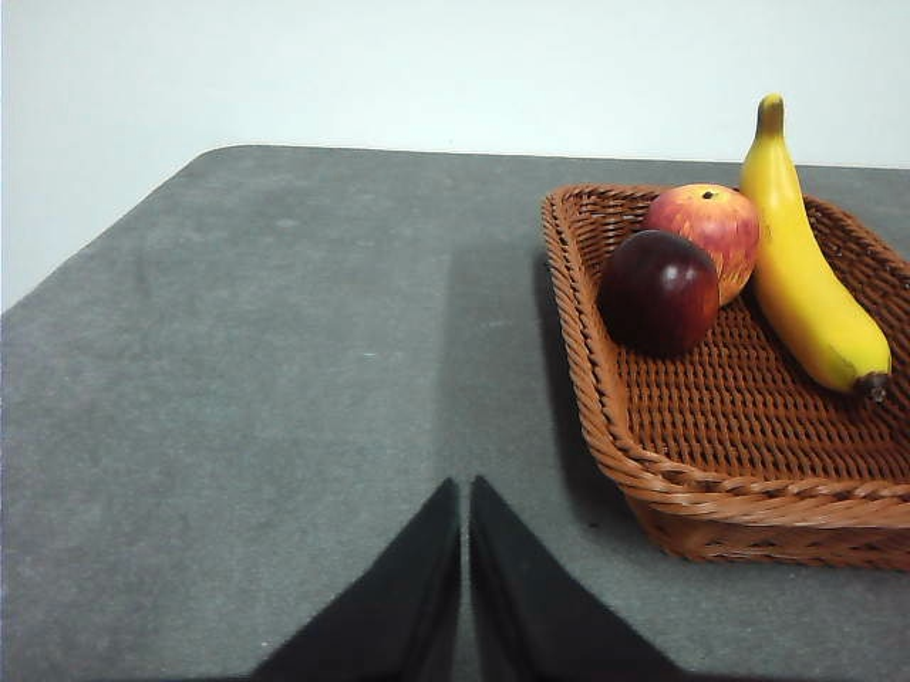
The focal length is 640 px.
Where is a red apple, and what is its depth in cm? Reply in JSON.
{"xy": [707, 230], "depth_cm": 36.3}
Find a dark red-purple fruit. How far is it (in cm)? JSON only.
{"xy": [661, 290], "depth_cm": 32.7}
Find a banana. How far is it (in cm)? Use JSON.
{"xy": [805, 270], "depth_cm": 36.1}
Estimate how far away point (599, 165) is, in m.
0.677
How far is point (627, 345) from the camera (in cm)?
35.9
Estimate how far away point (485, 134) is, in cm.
68.0
